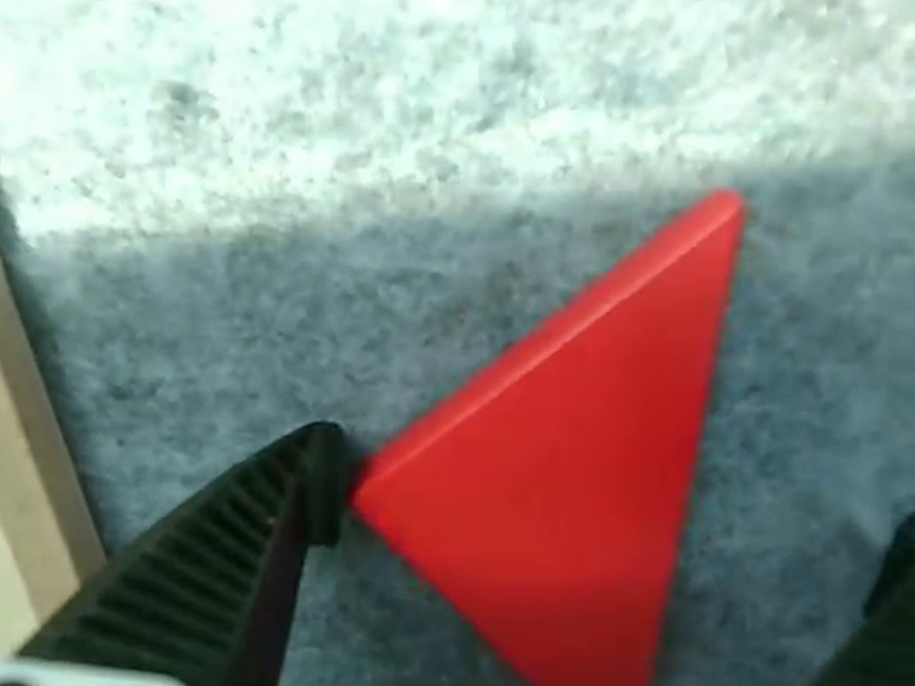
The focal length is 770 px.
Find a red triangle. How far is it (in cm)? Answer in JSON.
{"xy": [533, 494], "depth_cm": 11.0}
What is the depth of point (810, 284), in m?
0.107
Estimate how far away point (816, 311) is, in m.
0.108
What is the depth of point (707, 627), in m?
0.125
